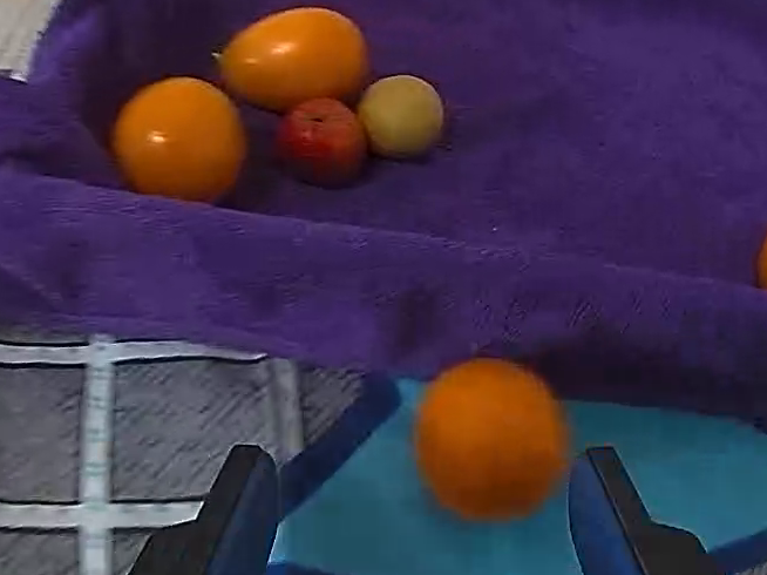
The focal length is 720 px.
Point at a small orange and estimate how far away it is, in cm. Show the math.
Pixel: (490, 426)
Endpoints: (491, 359), (491, 520)
Size in the image = 520 − 359 = 161 px
Physical size ≈ 3.1 cm
Distance from the camera = focal length × physical size / size in the image = 720 × 3.1 / 161 = 13.9 cm
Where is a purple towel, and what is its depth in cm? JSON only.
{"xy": [626, 92], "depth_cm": 25.4}
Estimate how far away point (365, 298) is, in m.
0.144
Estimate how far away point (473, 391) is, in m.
0.137
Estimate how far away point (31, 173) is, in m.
0.132
